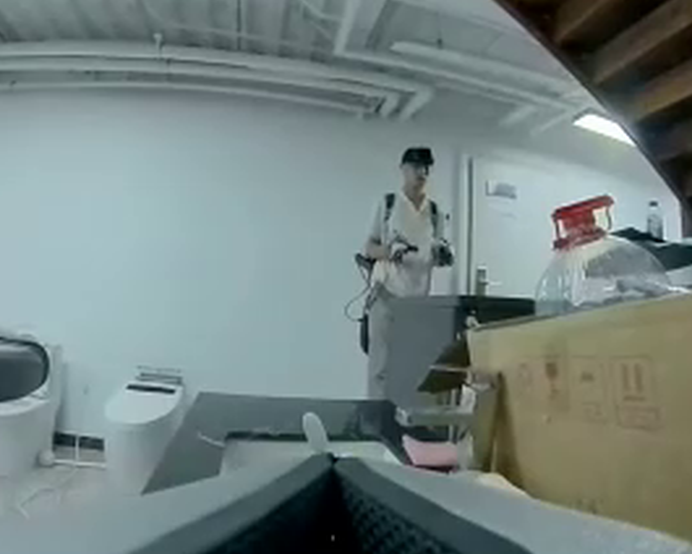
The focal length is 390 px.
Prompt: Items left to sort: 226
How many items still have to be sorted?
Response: There are 226 items left to sort.

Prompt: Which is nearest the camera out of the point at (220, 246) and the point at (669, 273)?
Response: The point at (669, 273)

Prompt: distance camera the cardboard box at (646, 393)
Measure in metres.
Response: 0.29 meters

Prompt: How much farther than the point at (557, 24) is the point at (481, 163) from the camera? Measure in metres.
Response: 1.34 meters

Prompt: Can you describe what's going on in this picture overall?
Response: A person in a dark cap and light clothes stands near a pale wall in a room with exposed pipes along the ceiling. Toilets are lined up on the left, while a cardboard box and a clear plastic bottle sit on the right. The dark jaws of a gripper show at the bottom edge.

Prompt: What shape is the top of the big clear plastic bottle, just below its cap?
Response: Rounded, like a dome

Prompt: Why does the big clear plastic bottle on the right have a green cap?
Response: The cap on that bottle is actually red, not green.

